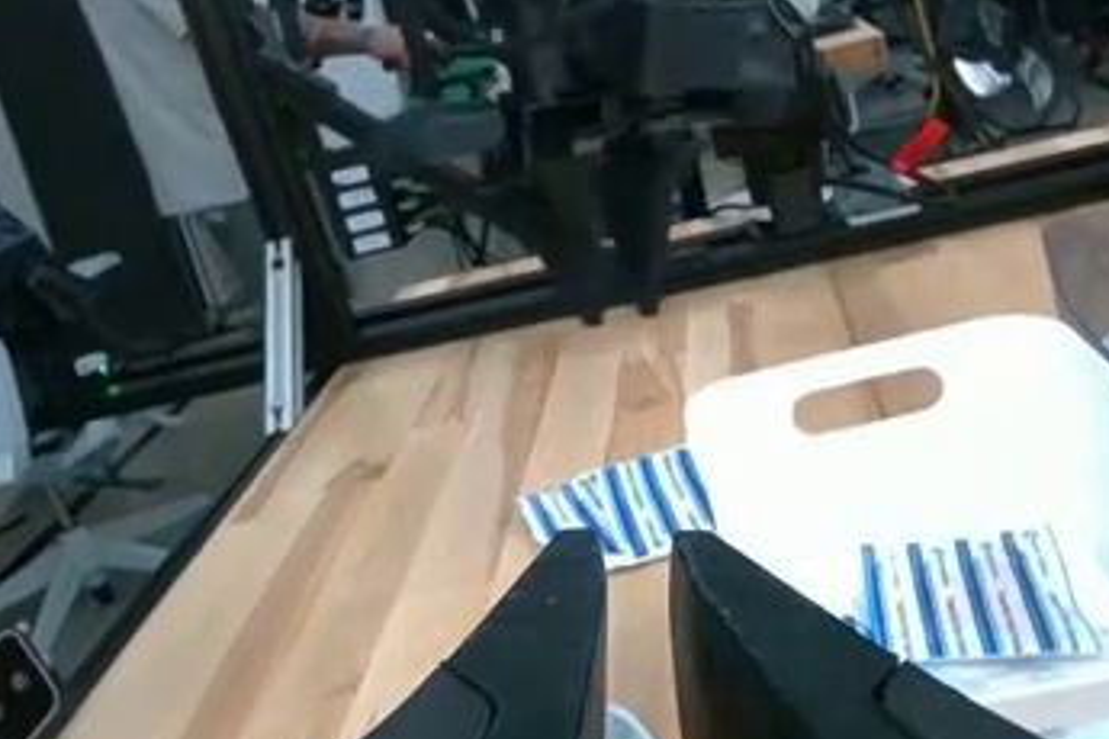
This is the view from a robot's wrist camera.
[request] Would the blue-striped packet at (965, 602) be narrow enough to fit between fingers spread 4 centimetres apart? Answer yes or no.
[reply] No.
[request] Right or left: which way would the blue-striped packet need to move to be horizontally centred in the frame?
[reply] Left.
